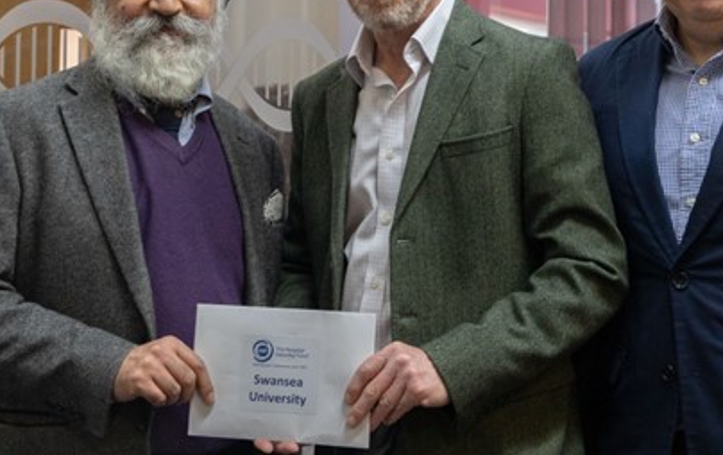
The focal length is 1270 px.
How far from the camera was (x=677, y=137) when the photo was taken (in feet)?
6.55

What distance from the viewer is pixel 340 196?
207 cm

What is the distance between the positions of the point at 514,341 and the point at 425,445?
0.72ft

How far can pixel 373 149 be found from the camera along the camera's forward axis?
81.8 inches

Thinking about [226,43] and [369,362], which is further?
[226,43]

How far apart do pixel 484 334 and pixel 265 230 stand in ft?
1.54

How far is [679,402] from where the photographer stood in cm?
197

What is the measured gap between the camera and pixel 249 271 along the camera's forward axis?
2108 mm

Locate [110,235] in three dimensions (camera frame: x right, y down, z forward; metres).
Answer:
(-0.38, 0.01, 1.95)

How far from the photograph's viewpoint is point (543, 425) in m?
2.00

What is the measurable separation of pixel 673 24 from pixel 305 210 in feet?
2.30

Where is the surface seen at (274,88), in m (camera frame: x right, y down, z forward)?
(-0.22, -0.36, 3.26)

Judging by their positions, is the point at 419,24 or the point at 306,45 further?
the point at 306,45

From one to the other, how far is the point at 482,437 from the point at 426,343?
0.57ft

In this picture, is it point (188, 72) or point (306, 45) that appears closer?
point (188, 72)

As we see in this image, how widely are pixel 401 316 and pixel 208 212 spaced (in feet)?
1.21

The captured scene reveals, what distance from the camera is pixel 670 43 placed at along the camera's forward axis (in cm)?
206

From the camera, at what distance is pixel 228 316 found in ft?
6.23

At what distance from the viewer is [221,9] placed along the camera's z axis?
87.0 inches

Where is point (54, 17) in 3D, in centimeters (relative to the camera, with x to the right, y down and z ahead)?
(-65, -45, 272)

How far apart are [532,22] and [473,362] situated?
238cm
